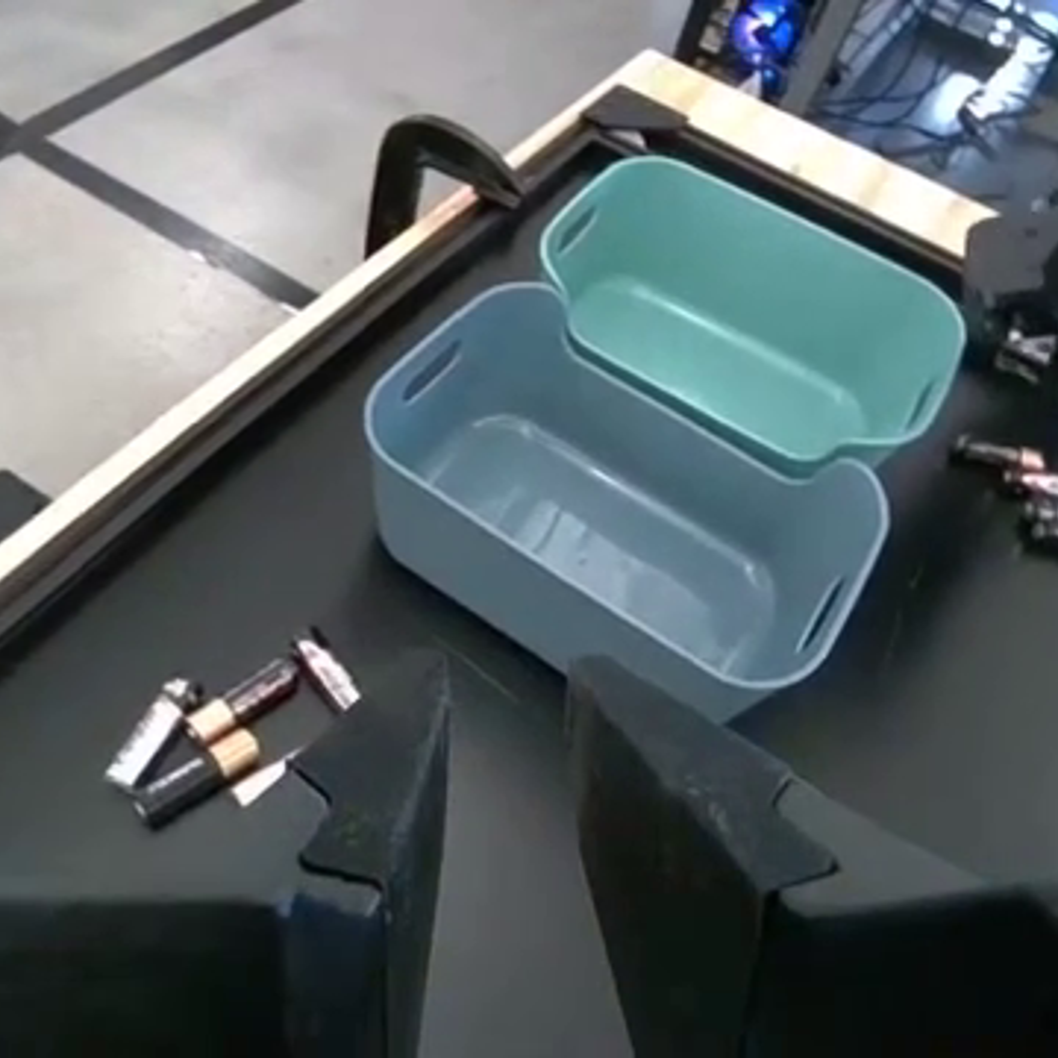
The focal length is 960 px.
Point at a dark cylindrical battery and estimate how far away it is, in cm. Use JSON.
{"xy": [224, 762], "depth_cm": 36.3}
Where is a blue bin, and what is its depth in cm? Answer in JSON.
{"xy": [609, 533], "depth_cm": 47.0}
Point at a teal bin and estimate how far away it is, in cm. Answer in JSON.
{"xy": [780, 333], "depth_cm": 55.3}
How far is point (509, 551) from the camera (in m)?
0.363
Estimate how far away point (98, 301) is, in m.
1.682
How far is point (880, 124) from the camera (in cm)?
210.6
